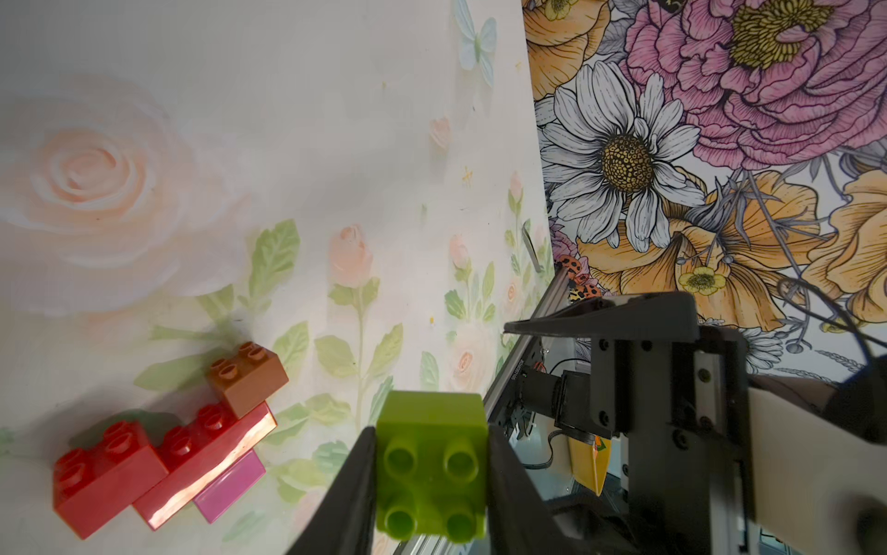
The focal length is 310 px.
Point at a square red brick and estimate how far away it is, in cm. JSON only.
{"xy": [105, 470], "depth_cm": 13.4}
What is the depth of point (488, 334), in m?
0.454
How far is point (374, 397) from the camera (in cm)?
29.0
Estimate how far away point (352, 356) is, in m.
0.269
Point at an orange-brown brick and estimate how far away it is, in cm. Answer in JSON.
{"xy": [246, 377], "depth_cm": 17.6}
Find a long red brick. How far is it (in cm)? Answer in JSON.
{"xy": [211, 456], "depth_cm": 16.4}
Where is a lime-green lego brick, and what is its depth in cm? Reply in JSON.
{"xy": [433, 461], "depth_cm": 8.5}
